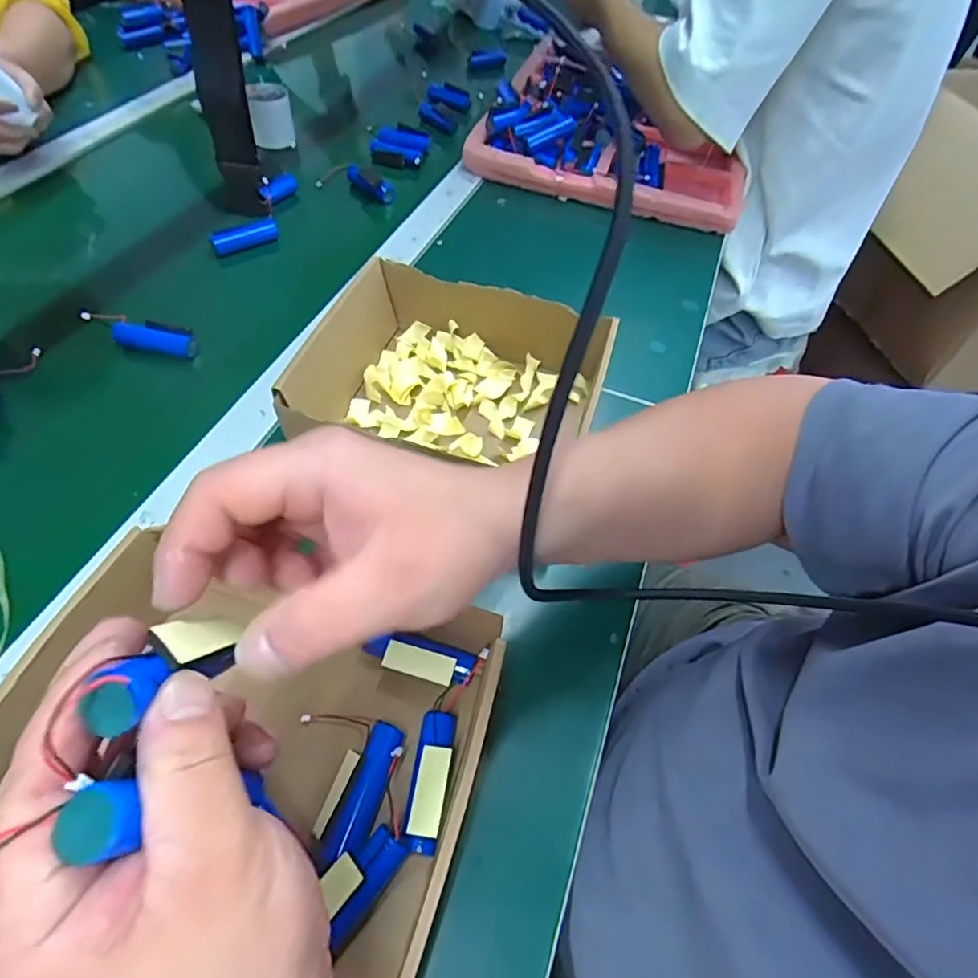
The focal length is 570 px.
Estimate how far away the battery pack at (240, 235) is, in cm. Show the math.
Endpoints: (212, 247), (277, 228)
Physical span ≈ 6.8 cm
Span in the image = √((277 − 212)² + (247 − 228)²) = 68 px
Distance from the camera = focal length × physical span / span in the image = 570 × 6.8 / 68 = 57.0 cm
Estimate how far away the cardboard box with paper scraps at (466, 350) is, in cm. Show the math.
Endpoints: (301, 346), (591, 418)
Physical span ≈ 23.2 cm
Span in the image = √((591 − 301)² + (418 − 346)²) = 299 px
Distance from the camera = focal length × physical span / span in the image = 570 × 23.2 / 299 = 44.2 cm
